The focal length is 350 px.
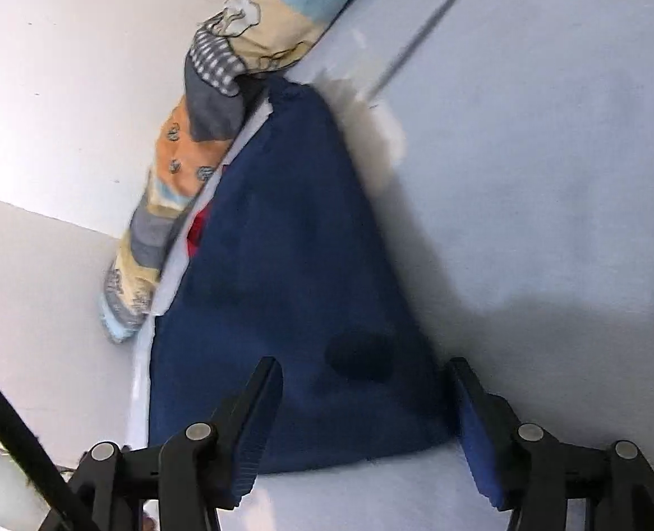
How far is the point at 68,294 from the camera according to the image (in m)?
1.210

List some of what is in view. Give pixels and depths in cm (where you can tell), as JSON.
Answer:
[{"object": "red cloth", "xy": [198, 230]}, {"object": "blue sheet", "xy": [562, 169], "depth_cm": 9.3}]

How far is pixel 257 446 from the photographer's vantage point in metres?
0.086

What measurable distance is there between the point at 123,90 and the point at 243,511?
1263mm

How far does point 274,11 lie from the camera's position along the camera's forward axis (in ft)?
1.190

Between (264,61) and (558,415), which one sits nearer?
(558,415)

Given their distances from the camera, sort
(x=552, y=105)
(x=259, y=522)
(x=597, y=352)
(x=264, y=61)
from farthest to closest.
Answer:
(x=264, y=61), (x=259, y=522), (x=552, y=105), (x=597, y=352)

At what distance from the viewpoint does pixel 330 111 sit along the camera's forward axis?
0.252 metres

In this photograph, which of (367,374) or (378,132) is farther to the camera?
(378,132)

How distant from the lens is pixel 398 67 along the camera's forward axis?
19.5 cm

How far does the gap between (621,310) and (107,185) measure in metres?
1.614

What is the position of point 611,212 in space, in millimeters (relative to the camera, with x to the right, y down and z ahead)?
(83, -17, 76)

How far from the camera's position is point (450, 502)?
0.303ft

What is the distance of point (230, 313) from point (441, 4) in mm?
266

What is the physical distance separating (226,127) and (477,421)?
0.570 m

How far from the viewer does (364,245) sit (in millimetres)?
157

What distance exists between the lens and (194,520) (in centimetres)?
4.8

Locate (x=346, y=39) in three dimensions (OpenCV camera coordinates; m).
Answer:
(0.014, -0.221, 0.287)
